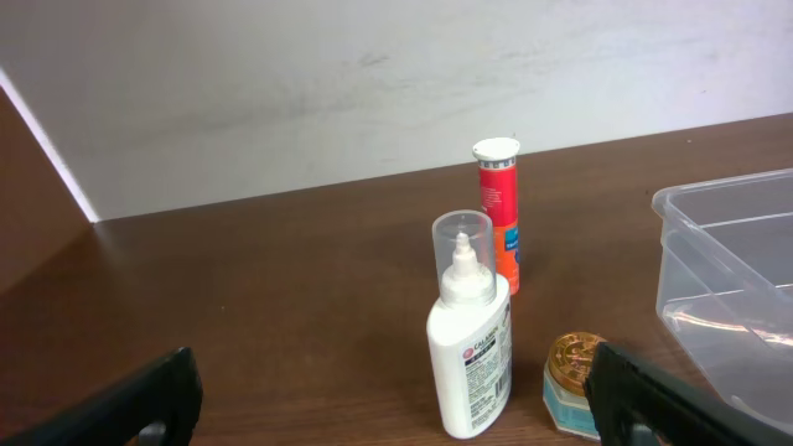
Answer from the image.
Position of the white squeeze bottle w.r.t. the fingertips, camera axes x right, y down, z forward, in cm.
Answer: (3.7, 1.9, 10.9)
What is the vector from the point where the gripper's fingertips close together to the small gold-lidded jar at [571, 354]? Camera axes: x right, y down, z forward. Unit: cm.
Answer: (10.1, 4.2, 13.6)
